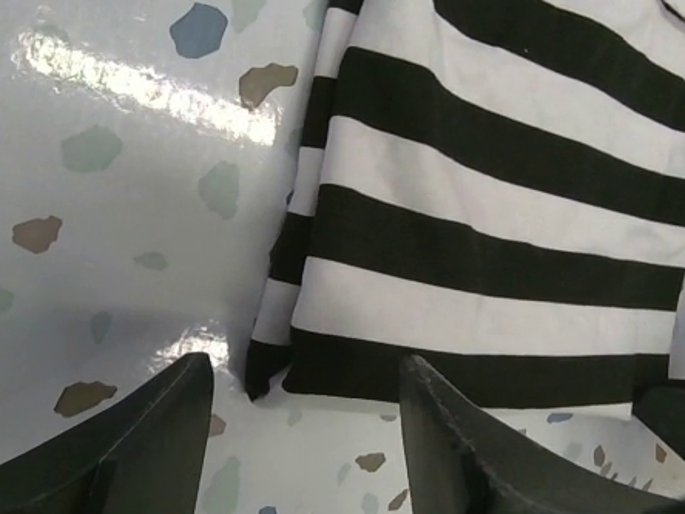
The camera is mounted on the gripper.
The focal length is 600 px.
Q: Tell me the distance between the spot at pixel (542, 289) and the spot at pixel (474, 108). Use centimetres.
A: Best guess: 7.1 centimetres.
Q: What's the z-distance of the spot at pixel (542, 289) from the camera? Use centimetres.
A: The spot at pixel (542, 289) sits about 21.6 centimetres away.
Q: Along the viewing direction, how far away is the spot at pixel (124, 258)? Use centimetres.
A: Estimated at 15.3 centimetres.
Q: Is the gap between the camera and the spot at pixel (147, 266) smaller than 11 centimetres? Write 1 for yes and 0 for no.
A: 0
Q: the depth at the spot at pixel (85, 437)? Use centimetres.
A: 9.0 centimetres.
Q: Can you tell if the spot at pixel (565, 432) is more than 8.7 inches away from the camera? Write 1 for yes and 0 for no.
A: 1
